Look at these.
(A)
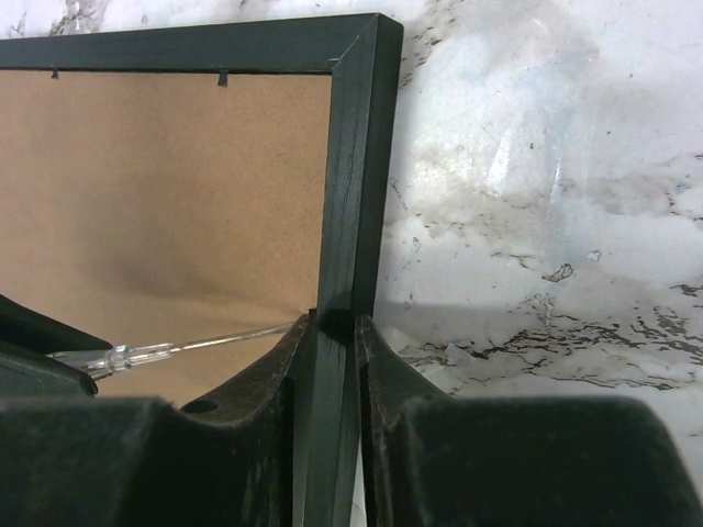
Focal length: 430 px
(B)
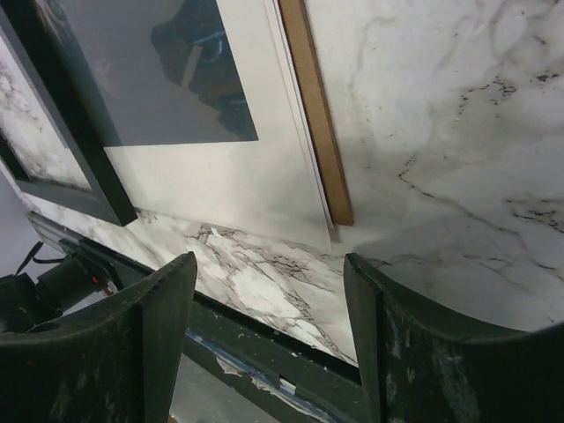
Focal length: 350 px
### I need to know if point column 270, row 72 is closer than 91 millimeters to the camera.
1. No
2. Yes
1.

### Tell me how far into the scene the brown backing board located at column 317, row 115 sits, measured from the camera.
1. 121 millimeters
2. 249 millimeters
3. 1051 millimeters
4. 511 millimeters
1.

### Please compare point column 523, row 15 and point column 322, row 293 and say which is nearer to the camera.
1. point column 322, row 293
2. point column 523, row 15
2.

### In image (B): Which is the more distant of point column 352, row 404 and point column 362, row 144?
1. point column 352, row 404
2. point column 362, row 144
1.

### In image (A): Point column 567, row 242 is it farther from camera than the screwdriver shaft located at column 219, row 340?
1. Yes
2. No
2.

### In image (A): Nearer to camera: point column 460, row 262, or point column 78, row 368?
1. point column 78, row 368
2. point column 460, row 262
2.

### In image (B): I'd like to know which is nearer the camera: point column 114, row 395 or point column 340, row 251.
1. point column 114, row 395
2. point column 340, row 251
1.

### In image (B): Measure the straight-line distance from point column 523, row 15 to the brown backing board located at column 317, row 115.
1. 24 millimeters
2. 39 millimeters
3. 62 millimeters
3.

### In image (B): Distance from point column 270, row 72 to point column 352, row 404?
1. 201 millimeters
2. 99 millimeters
1.

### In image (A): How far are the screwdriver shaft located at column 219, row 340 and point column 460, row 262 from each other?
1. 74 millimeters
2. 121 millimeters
2.

